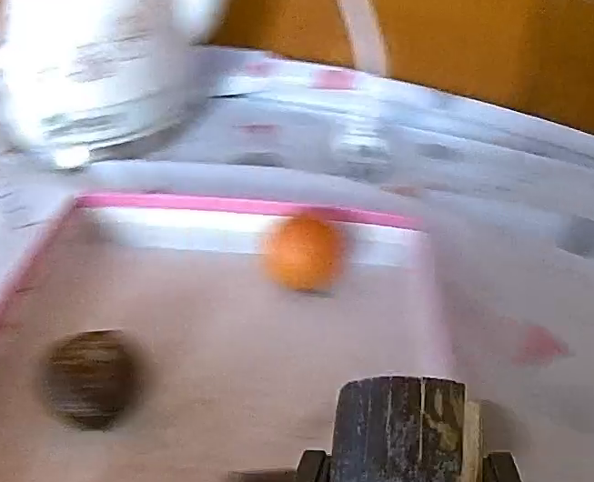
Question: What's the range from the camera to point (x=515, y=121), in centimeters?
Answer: ~45 cm.

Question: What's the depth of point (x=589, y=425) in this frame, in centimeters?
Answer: ~22 cm.

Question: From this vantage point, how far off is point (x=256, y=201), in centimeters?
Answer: ~29 cm.

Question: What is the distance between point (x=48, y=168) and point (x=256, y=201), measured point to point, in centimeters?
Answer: ~18 cm.

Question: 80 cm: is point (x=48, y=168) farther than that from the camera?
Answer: No.

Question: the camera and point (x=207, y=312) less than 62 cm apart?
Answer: Yes.

